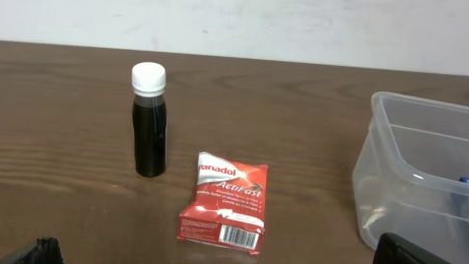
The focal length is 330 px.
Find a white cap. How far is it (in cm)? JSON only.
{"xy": [148, 72], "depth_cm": 28.9}
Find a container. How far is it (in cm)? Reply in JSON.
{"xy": [437, 141], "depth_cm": 34.6}
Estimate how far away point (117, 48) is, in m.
0.562
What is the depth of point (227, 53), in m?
0.575
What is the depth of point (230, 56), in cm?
58.1
